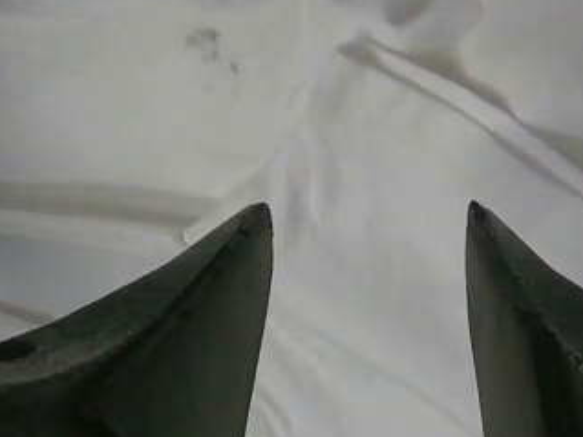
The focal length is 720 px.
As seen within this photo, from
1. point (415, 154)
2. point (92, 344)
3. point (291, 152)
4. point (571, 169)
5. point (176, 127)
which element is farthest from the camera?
point (176, 127)

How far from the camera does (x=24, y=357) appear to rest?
0.08 meters

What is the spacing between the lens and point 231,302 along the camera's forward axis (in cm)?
11.9

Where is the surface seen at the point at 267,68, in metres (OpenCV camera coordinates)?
(-0.008, -0.051, 0.243)

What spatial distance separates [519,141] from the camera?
206 mm

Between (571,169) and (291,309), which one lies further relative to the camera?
(291,309)

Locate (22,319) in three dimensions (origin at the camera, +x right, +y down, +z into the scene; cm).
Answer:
(-12.8, 4.7, 37.5)

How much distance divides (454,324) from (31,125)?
0.20 meters

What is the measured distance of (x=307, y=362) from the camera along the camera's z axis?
0.28 meters

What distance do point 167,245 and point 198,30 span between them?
9.2 cm

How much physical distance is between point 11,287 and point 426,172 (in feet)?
0.76

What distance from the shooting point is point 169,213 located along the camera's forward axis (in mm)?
295

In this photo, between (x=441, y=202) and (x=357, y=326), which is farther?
(x=357, y=326)

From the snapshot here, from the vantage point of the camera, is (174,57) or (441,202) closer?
(441,202)

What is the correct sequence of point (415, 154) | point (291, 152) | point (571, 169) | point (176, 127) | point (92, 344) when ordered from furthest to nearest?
point (176, 127), point (291, 152), point (415, 154), point (571, 169), point (92, 344)

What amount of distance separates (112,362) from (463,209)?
0.540 ft

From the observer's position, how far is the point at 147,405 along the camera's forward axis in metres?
0.08

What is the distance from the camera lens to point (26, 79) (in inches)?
12.27

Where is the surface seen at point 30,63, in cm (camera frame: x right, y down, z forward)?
(-10.7, -6.4, 30.6)

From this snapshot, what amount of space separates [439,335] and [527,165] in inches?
2.77

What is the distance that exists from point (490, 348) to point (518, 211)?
0.382 feet

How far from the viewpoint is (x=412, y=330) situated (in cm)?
25.2

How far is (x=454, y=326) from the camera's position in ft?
0.79
